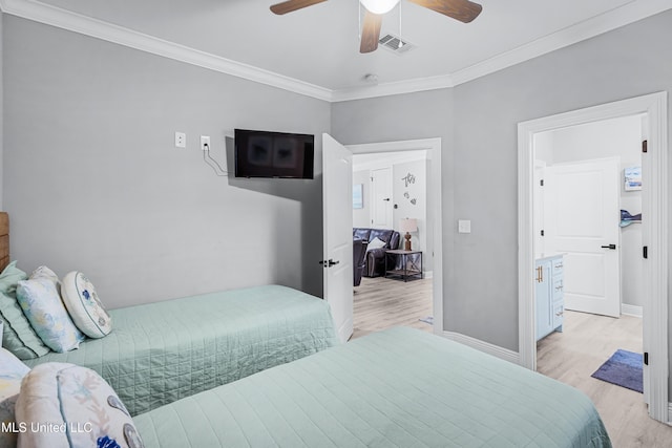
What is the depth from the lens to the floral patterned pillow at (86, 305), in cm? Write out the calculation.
Edge pixels: (68, 273), (101, 338)
Actual span across the view ≈ 37.9 cm
Span in pixels = √((101 − 68)² + (338 − 273)²) = 73 px
Focal length ≈ 340 px
Distance = focal length × actual span ÷ span in pixels = 340 × 37.9 ÷ 73 = 176.5 cm
